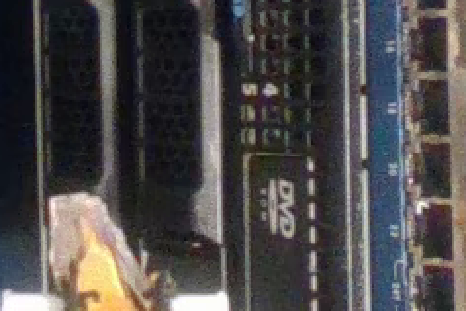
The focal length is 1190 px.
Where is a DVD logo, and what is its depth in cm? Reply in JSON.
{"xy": [279, 186], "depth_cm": 27.6}
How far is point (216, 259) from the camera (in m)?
0.283
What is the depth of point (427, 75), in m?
0.268
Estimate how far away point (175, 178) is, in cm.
28.7
